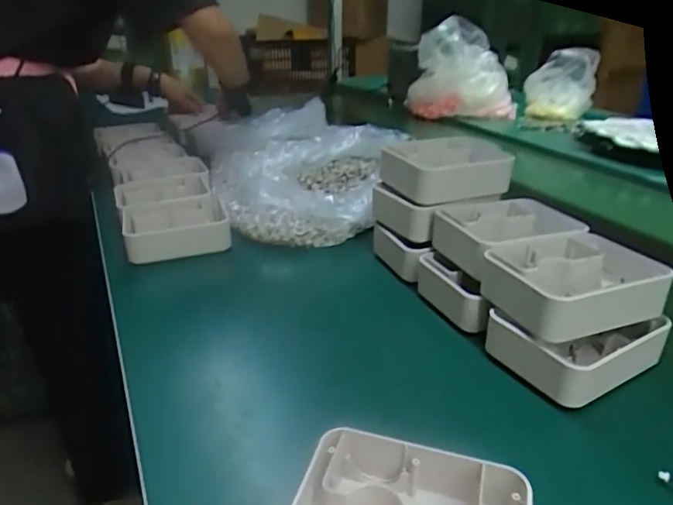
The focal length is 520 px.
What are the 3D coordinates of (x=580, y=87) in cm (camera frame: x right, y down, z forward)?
(57.9, -39.3, 123.0)

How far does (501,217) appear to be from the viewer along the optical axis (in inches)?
20.48

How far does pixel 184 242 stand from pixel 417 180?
0.283 m

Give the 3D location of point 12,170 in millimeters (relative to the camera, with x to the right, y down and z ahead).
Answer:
(-478, -120, 763)

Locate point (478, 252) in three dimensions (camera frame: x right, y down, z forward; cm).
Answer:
(12.5, 0.0, 45.7)

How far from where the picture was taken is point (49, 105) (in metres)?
0.862

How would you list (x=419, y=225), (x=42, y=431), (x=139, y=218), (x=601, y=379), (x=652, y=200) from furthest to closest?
(x=42, y=431)
(x=652, y=200)
(x=139, y=218)
(x=419, y=225)
(x=601, y=379)

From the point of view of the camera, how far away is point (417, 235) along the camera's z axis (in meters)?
0.553

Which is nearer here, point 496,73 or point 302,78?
point 496,73

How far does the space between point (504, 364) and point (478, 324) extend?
45 mm

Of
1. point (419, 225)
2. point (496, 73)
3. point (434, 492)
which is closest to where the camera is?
point (434, 492)

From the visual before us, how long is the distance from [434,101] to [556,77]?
282 mm

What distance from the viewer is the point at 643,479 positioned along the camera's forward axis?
1.123 ft

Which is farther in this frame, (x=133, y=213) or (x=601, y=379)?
(x=133, y=213)

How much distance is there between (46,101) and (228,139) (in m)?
0.296

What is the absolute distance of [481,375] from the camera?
0.481 meters

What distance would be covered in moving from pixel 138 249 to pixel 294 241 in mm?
186

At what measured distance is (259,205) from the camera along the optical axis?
65.5 cm

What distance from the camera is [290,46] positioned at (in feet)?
7.150

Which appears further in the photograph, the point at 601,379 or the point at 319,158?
the point at 319,158

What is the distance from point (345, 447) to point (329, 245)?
35.1cm

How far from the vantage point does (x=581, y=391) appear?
15.39 inches

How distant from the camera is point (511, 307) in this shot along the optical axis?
42.9cm
